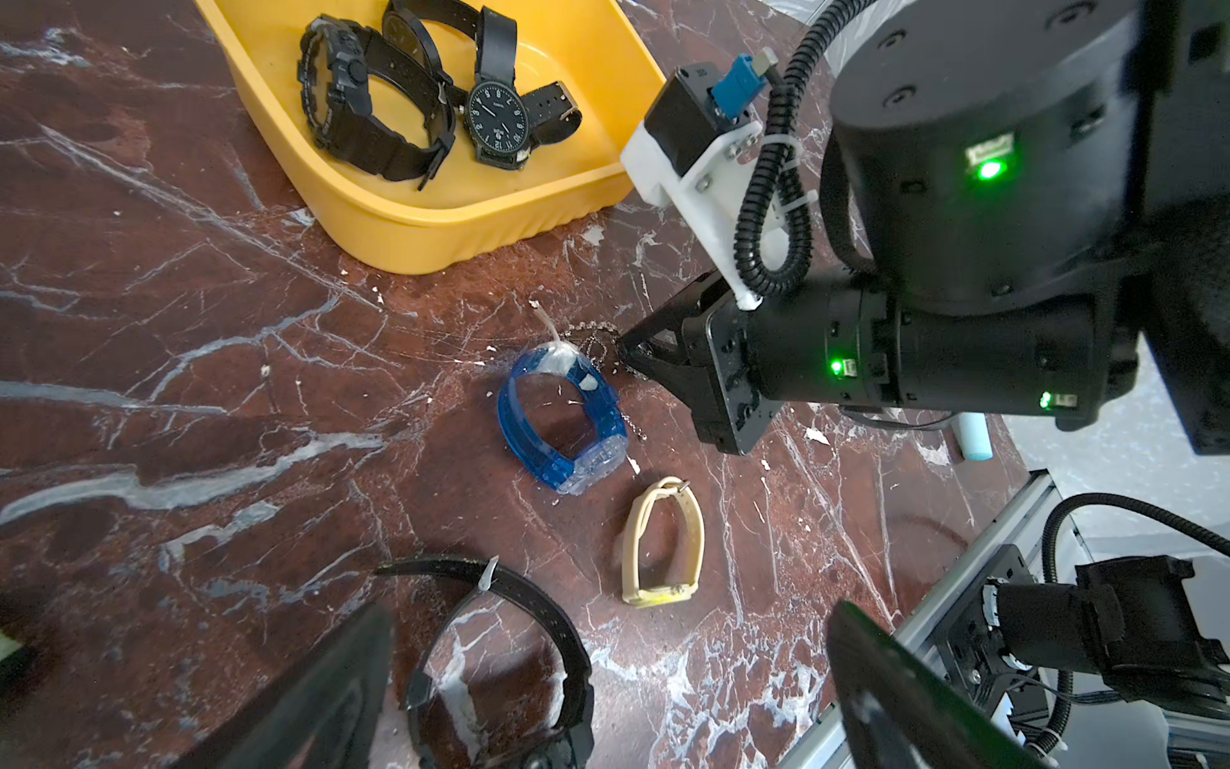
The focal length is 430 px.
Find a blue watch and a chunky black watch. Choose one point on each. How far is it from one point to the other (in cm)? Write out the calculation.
Blue watch: pixel (570, 476), depth: about 21.2 cm
Chunky black watch: pixel (348, 52), depth: about 19.8 cm
Difference in the image plane: about 21.1 cm
Depth difference = 21.2 - 19.8 = 1.4 cm
Total distance = sqrt(difference in the image plane^2 + depth difference^2) = sqrt(21.1^2 + 1.4^2) = 21.1 cm
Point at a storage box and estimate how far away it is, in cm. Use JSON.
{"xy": [403, 228], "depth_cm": 18.4}
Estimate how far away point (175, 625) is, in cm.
15.3
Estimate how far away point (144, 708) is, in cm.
14.3
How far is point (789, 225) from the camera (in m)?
0.17
